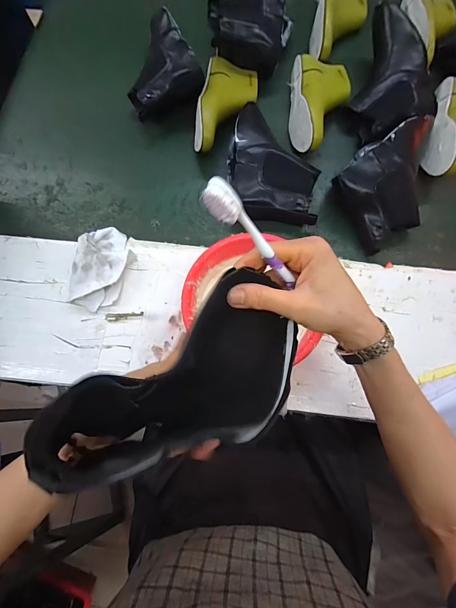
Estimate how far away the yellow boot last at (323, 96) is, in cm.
58.4
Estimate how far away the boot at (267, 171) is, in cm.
55.4
